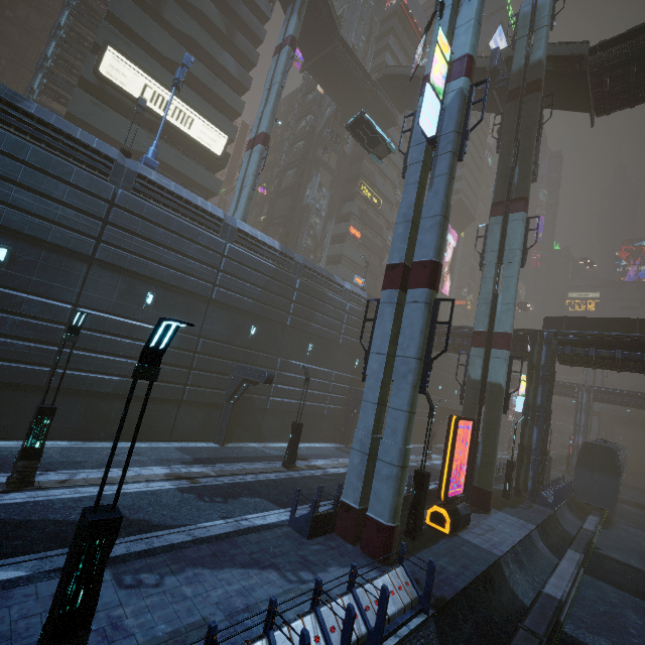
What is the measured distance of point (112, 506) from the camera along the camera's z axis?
16.9 feet

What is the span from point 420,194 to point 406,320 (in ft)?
18.2

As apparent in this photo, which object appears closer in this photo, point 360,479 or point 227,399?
point 360,479

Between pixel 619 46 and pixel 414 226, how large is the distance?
21.9m

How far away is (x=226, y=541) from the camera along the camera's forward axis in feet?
31.2

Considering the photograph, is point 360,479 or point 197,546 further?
point 360,479

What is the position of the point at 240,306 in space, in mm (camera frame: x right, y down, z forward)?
(-5213, -991, 20469)

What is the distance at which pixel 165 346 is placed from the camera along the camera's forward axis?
5.50 metres

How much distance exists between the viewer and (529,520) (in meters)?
18.1

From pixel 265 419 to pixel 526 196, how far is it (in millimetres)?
22739

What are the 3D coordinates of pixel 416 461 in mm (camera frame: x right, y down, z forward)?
(8149, 11984, 27891)

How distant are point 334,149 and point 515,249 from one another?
29886mm

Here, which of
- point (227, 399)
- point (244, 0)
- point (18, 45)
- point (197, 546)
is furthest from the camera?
point (18, 45)

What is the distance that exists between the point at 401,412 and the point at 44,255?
1603cm

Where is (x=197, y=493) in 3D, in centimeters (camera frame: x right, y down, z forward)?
(-477, 650, 1227)

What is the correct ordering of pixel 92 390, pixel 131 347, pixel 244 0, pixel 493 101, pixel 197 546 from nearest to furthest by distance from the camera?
pixel 197 546 < pixel 92 390 < pixel 131 347 < pixel 493 101 < pixel 244 0

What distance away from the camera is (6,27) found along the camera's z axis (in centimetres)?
3988

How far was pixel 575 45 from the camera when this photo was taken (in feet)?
73.9

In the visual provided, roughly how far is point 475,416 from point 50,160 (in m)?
24.8

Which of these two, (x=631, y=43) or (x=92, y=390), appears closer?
(x=92, y=390)

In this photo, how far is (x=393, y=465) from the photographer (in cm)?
1059

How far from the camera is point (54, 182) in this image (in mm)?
13820

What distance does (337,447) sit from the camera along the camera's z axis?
26047mm
